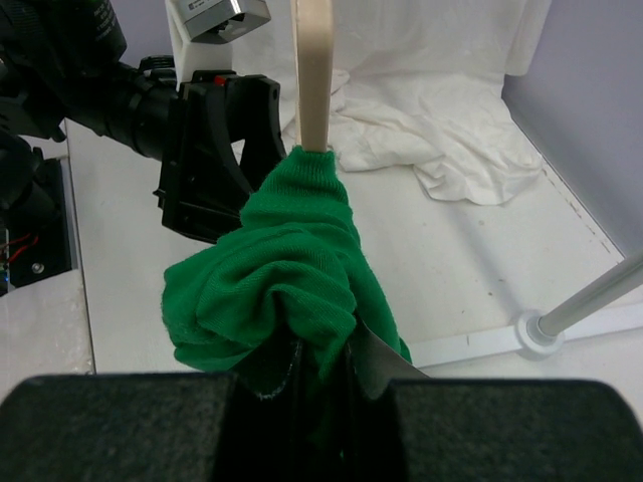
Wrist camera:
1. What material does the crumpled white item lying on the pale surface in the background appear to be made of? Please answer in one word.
Fabric
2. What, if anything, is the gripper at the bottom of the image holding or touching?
The gripper is holding a piece of green fabric.
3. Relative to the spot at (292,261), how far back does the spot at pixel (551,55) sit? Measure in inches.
About 19.8 inches.
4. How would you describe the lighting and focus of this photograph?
The scene is lit adequately but somewhat dimly, and most of it is in reasonably clear focus, although the dark gripper at the bottom shows little detail.
